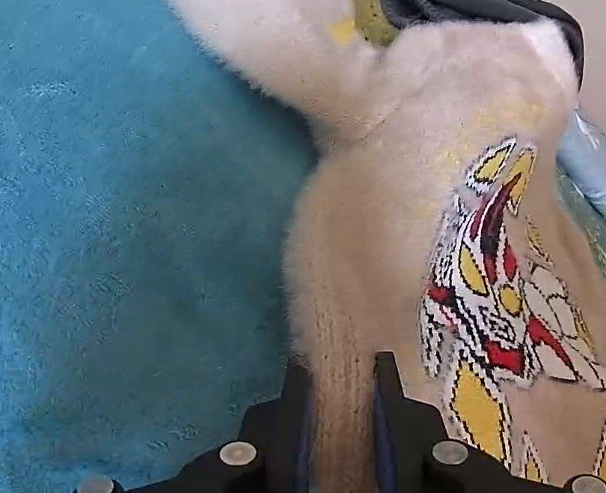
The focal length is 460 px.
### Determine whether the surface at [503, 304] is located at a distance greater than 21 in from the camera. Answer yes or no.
no

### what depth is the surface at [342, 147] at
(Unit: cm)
20.4 cm

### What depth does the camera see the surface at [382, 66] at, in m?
0.219 m

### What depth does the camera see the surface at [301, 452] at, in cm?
8.4 cm

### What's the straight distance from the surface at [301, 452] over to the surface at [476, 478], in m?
0.034 m

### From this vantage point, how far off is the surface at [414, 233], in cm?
17.9 cm

